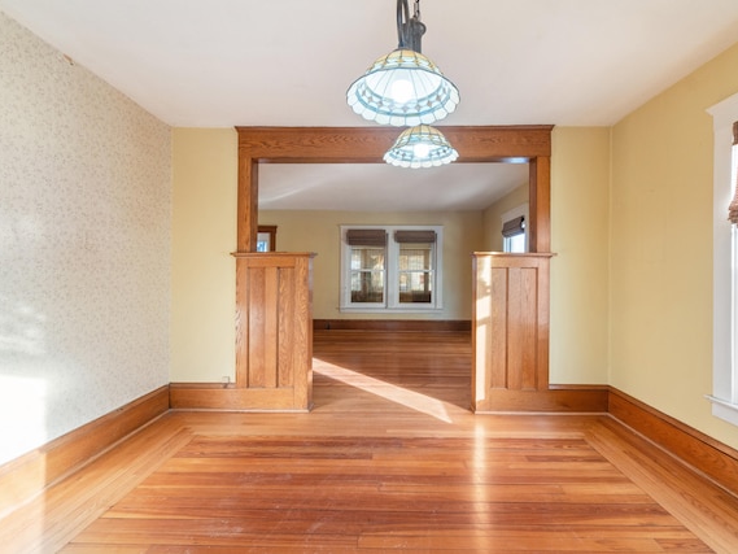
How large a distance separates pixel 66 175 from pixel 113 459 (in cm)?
162

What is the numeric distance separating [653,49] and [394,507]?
2590 millimetres

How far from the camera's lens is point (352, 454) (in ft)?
6.84

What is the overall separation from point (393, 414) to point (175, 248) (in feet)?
7.08

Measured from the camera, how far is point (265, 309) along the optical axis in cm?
279

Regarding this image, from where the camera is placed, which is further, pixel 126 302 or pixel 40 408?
pixel 126 302

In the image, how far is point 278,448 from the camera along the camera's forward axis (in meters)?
2.18

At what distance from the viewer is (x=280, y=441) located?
89.3 inches

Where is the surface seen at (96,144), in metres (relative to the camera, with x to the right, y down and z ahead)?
(-1.62, -0.79, 2.17)

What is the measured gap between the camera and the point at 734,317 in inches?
64.8

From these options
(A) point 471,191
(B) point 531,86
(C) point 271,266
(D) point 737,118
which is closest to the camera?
(D) point 737,118

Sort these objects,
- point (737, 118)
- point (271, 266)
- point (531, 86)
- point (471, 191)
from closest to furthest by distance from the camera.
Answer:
1. point (737, 118)
2. point (531, 86)
3. point (271, 266)
4. point (471, 191)

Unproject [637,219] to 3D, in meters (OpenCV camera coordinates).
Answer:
(1.86, -0.40, 2.31)

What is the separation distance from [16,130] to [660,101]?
11.6 ft

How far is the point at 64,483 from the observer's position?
1.87m

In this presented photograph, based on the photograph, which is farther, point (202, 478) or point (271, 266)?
point (271, 266)

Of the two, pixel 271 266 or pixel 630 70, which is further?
pixel 271 266

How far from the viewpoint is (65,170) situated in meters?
1.97

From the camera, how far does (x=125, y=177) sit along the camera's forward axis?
239cm

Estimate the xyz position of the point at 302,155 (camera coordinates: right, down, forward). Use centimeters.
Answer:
(-52, -97, 278)

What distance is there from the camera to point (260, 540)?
56.5 inches

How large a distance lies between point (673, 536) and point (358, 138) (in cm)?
289

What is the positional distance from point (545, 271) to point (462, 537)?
6.35ft
